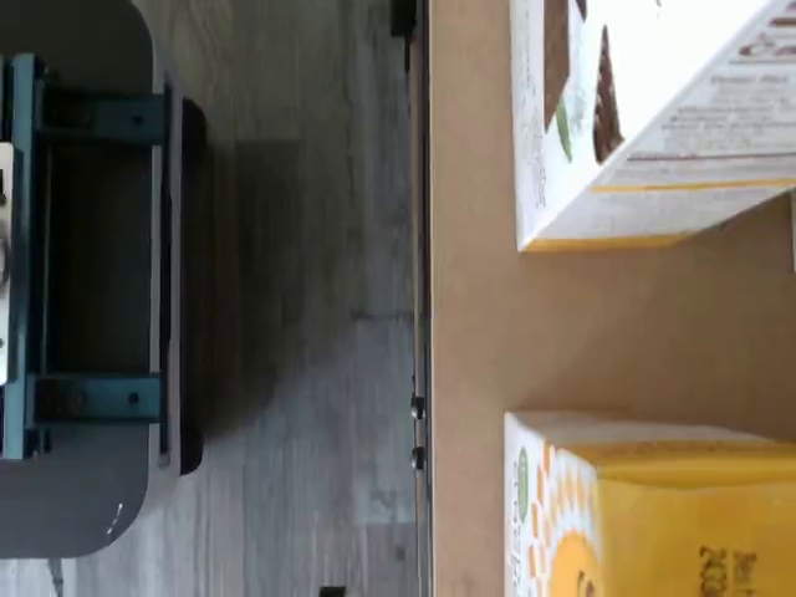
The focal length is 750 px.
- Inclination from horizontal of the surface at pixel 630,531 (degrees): 18
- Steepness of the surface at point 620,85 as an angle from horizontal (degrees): 90
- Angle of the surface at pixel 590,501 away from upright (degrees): 3
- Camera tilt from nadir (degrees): 6
